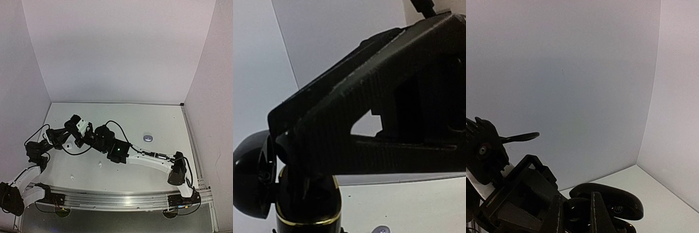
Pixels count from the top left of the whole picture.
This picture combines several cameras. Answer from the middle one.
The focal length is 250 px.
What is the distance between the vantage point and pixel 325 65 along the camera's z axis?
939mm

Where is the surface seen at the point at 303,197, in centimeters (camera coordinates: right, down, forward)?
(-1.4, 2.6, 7.5)

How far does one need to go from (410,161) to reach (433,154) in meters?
0.010

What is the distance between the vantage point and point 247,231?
2.133 ft

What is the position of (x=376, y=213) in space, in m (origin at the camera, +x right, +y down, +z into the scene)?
(0.092, 0.301, 0.737)

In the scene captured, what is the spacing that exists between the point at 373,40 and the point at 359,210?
74.9 cm

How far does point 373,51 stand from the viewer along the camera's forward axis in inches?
4.32

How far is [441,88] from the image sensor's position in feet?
0.311

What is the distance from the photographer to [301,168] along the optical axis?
68mm

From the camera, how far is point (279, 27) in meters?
0.960

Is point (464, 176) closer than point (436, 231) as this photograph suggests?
No

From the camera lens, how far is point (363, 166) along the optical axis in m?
0.073

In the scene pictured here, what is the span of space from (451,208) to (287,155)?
0.695m

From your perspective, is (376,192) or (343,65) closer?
(343,65)

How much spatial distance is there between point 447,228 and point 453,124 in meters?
0.581

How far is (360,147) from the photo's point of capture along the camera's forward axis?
0.072 metres

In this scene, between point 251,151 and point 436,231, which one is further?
point 436,231

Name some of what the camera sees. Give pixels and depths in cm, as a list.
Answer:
- black charging case (309, 222): 7.2 cm
